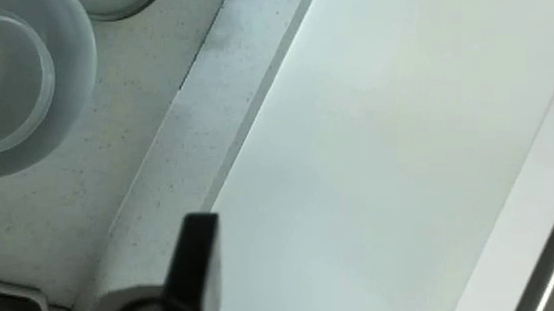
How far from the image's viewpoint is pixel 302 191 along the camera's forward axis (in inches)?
29.16

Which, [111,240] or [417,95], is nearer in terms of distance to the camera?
[417,95]

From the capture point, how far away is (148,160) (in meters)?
0.83

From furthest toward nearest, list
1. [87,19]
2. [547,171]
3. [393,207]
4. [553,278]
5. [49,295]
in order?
[49,295] > [393,207] > [87,19] > [547,171] > [553,278]

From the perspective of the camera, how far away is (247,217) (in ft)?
2.52

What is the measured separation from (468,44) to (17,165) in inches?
16.53

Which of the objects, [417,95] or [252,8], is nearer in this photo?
[417,95]

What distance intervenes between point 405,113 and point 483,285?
0.44 metres

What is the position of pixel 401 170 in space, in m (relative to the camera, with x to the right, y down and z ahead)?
(0.116, 0.014, 0.689)

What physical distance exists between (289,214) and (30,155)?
0.26m

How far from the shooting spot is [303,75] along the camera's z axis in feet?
2.58

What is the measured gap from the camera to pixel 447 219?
648mm

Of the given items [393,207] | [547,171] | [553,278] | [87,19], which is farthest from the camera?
[393,207]

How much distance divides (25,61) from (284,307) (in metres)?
0.33

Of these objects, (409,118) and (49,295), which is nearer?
(409,118)

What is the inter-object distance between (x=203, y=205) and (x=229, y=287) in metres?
0.09

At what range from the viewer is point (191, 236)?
141 mm

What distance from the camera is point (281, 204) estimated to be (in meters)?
0.75

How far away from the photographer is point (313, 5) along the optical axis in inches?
31.82

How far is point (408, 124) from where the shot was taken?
0.70 meters

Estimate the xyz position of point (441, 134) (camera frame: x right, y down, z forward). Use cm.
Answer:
(15.1, -1.9, 67.9)

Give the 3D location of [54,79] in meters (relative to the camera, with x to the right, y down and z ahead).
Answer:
(-0.186, -0.064, 0.619)

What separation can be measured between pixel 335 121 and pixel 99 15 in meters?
0.25
